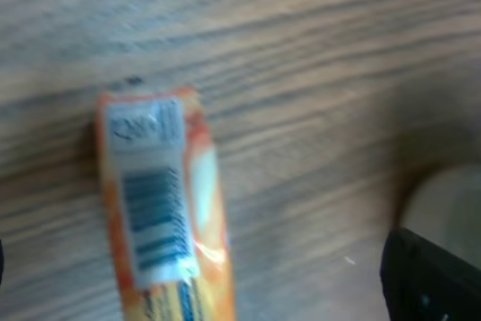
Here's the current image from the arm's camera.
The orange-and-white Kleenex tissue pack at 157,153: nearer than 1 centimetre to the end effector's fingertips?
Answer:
No.
